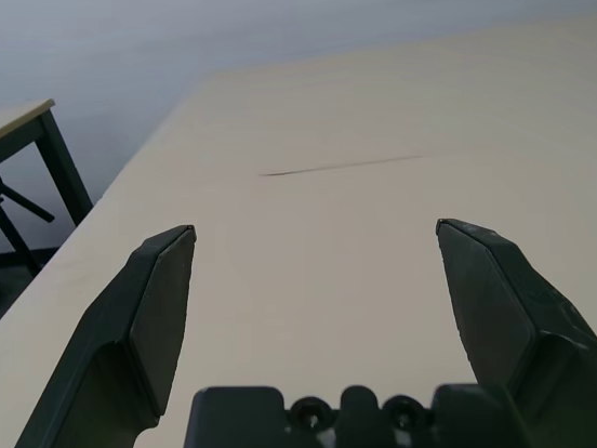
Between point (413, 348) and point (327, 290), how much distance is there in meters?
0.07

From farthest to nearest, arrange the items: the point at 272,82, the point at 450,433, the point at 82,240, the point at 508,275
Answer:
the point at 272,82 → the point at 82,240 → the point at 508,275 → the point at 450,433

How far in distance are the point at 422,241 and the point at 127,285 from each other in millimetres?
260

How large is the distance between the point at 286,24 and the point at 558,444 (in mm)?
1202

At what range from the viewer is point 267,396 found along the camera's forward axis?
0.06 metres

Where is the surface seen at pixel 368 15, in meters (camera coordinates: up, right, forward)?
(0.521, 0.174, 1.067)

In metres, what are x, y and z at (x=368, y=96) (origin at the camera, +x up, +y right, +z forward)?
(0.186, 0.101, 0.627)

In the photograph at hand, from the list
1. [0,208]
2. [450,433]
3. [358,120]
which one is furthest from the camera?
[0,208]

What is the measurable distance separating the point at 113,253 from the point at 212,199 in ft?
0.36

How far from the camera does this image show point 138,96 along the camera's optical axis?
1365 mm

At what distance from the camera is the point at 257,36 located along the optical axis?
1164mm

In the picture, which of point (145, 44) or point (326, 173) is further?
point (145, 44)

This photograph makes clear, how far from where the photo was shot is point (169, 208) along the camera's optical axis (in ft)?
1.40

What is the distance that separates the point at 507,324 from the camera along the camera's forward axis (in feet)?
0.28

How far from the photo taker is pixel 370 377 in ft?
0.74

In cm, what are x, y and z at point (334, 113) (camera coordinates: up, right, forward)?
(15.3, 4.9, 59.2)

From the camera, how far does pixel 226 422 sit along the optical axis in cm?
6.1

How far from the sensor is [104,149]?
1.50 m

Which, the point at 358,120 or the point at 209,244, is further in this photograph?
the point at 358,120

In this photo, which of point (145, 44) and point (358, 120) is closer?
point (358, 120)

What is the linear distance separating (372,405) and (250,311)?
227 mm

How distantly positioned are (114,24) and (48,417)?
1404mm

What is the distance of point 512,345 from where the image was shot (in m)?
0.08
